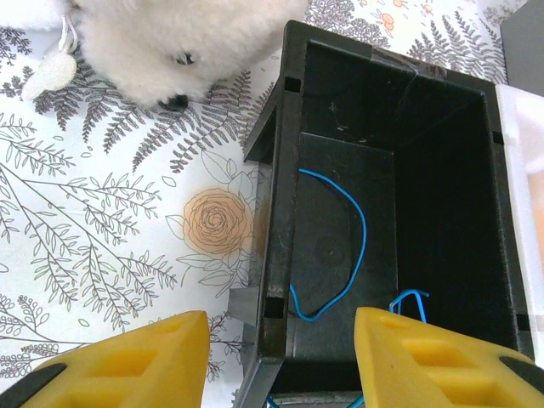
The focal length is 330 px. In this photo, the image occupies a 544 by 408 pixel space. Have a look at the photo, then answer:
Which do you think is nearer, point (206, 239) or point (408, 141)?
point (206, 239)

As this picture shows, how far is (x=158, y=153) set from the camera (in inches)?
7.62

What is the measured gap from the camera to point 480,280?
155 mm

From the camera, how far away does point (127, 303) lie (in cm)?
16.9

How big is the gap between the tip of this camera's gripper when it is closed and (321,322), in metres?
0.108

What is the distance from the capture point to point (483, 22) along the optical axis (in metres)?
0.320

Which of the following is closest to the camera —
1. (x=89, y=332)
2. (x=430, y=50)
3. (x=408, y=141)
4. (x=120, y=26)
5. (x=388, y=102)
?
(x=120, y=26)

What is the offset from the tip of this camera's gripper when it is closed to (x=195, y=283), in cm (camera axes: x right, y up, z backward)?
(-4.5, -0.9, -8.8)

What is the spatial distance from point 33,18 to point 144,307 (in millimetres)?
151

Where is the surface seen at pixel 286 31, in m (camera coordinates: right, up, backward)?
(0.005, 0.076, -0.145)

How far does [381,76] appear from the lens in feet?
0.537

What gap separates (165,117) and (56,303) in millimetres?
116

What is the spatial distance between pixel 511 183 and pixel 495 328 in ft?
0.229

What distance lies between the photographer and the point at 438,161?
0.195 meters

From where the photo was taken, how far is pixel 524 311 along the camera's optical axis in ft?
0.468

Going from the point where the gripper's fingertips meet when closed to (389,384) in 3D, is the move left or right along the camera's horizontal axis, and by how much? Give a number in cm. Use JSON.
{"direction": "right", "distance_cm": 2.2}

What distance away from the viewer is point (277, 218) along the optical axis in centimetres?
12.1

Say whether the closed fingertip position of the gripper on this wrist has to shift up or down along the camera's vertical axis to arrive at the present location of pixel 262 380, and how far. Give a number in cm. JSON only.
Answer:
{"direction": "down", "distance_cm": 2.7}

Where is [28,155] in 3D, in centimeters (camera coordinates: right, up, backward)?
(-13.0, 2.6, -17.3)

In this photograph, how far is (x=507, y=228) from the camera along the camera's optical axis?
0.153 meters

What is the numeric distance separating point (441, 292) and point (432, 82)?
0.110 m

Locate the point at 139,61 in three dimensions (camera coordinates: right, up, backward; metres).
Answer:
(-0.065, 0.068, -0.157)

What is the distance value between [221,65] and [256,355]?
0.441ft

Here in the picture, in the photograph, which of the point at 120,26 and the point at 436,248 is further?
the point at 436,248

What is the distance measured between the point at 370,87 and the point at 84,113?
0.159 m

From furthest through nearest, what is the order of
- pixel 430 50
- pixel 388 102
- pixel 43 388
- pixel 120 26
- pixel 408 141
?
pixel 430 50 → pixel 408 141 → pixel 388 102 → pixel 120 26 → pixel 43 388

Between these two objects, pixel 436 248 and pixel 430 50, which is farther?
pixel 430 50
